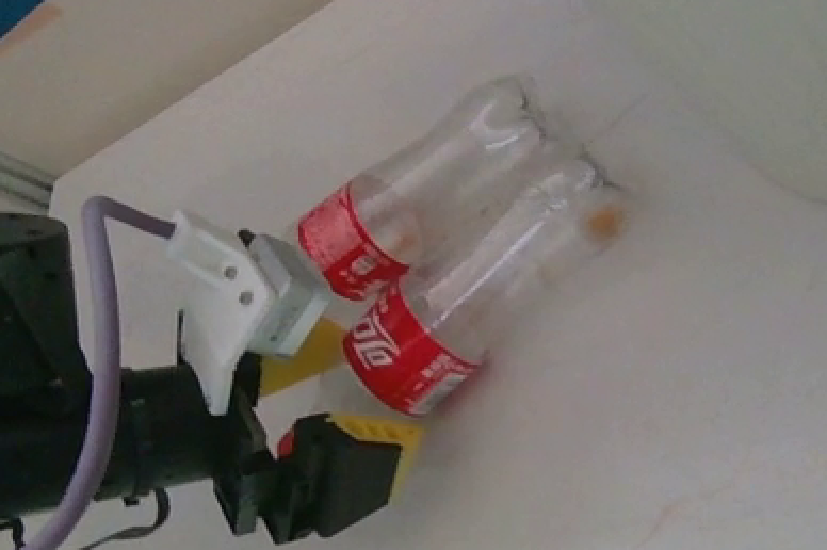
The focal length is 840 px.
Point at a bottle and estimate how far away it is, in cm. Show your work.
Position in the image: (431, 192)
Edge pixels: (403, 148), (464, 231)
Size in pixels = sqrt((464 - 403)^2 + (231 - 148)^2) = 103 px
Physical size: about 5.8 cm
Depth = focal length * physical size / size in pixels = 840 * 5.8 / 103 = 47.3 cm
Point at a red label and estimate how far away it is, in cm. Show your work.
Position in the image: (408, 369)
Edge pixels: (363, 318), (442, 397)
Size in pixels = sqrt((442 - 363)^2 + (397 - 318)^2) = 112 px
Physical size: about 5.8 cm
Depth = focal length * physical size / size in pixels = 840 * 5.8 / 112 = 43.5 cm
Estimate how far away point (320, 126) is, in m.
0.62
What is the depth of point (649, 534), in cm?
37.8
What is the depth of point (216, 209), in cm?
68.0
